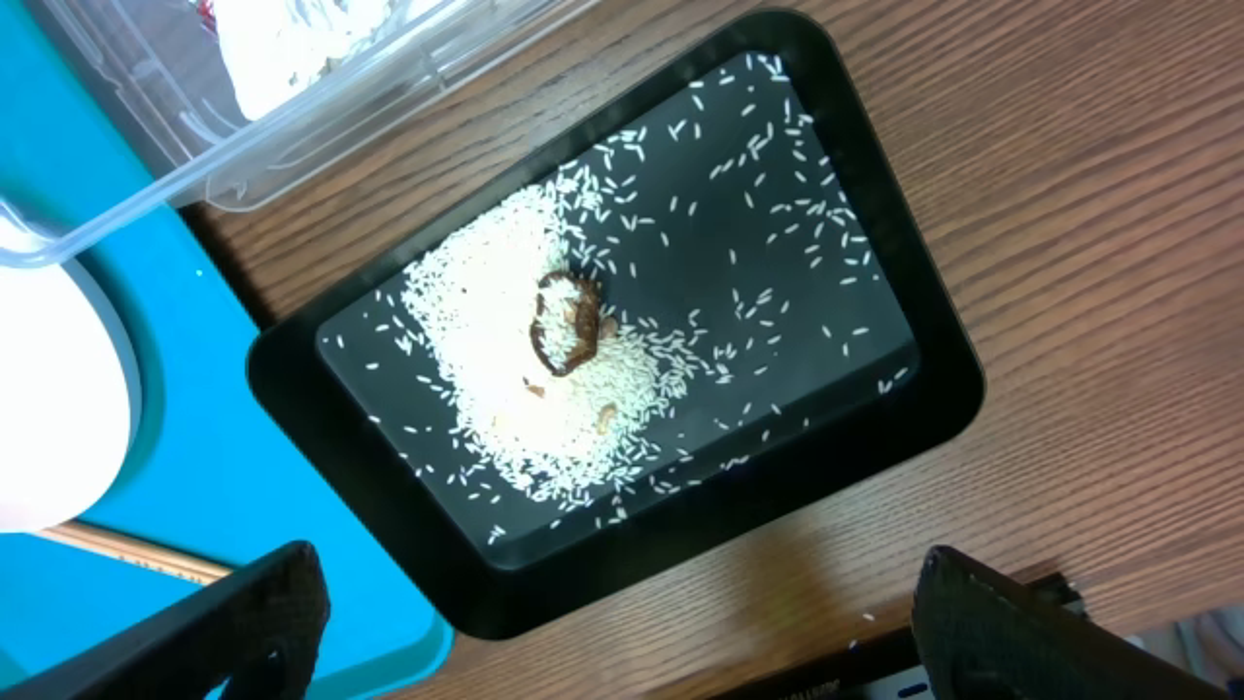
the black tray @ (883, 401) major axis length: 27cm.
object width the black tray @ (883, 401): 19cm.
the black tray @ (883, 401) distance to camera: 30cm.
